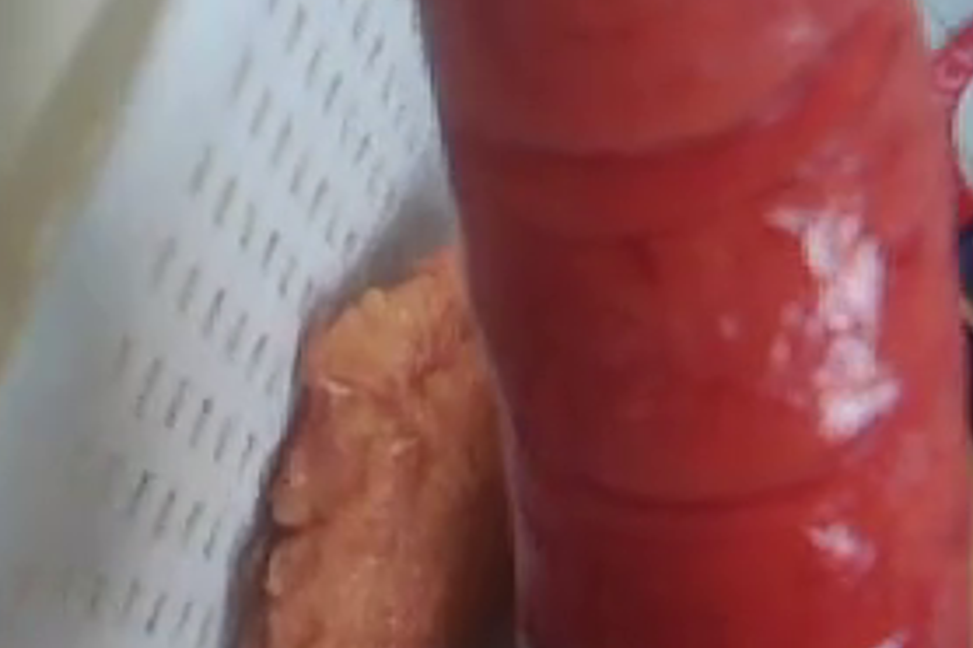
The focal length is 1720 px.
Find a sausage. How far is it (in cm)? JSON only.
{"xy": [705, 320], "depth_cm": 8.4}
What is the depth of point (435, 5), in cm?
8.5
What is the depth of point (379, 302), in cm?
20.3
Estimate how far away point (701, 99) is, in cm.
8.1
